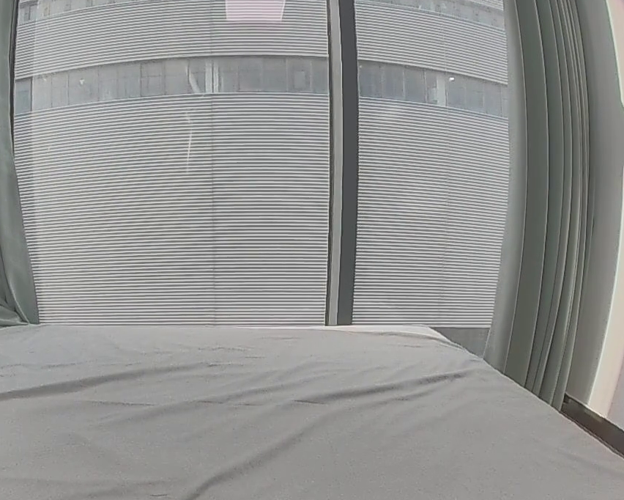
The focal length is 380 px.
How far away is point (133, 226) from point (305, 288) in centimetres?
78.0

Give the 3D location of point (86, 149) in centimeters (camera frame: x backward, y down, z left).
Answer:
(-141.7, -45.9, 91.6)

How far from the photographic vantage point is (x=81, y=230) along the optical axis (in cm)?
142.0

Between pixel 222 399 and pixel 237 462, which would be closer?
pixel 237 462

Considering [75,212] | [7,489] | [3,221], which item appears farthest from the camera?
[75,212]

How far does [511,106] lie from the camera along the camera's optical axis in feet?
5.186

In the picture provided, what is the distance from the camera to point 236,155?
1.563 metres

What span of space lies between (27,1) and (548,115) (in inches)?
92.02

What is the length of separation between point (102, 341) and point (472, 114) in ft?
5.739

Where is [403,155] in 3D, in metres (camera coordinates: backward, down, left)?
(-1.583, -0.386, -0.378)

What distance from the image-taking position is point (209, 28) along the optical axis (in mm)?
1513

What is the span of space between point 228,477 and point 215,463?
44mm

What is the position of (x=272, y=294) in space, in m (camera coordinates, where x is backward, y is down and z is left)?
(-1.619, 0.187, 0.169)

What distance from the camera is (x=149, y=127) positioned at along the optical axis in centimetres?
147.5

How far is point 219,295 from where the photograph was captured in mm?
1567

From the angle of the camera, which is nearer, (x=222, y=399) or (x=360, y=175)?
(x=222, y=399)

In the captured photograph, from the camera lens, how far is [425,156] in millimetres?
1603

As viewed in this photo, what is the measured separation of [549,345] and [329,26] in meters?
1.662

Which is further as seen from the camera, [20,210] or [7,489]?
[20,210]

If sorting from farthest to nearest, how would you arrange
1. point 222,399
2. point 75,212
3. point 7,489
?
point 75,212 > point 222,399 > point 7,489

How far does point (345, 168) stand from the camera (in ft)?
4.964

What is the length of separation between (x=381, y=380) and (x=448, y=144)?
1.097 m

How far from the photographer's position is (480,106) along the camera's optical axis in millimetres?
1649
